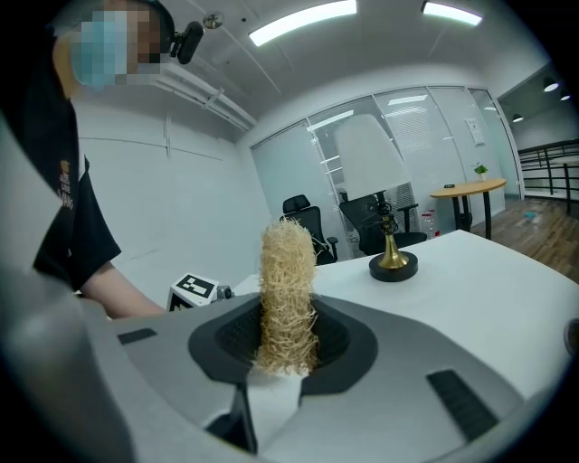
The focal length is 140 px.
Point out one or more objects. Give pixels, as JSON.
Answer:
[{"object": "scrubber", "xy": [288, 296]}]

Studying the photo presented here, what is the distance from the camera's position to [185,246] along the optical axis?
1.185 meters

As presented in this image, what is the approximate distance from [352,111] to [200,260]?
9.356ft

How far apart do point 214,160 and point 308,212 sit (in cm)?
156.6

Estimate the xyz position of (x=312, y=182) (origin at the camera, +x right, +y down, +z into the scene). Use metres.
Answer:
(0.365, -0.706, 2.012)

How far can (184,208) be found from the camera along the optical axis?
1.254m

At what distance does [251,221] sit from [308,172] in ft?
3.883

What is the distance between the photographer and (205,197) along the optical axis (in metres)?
1.528

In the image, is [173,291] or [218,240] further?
[218,240]

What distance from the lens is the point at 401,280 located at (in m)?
0.255

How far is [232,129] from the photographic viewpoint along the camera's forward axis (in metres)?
2.277

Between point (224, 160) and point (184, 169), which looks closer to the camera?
point (184, 169)

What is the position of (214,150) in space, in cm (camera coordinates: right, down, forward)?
(-114.2, -120.6, 180.2)

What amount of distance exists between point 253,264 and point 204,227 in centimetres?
88.6

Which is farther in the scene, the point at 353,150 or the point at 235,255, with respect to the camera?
the point at 235,255

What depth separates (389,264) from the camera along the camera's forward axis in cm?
29.0

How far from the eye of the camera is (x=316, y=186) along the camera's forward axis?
6.585 feet

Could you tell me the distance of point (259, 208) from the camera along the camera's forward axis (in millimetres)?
2367
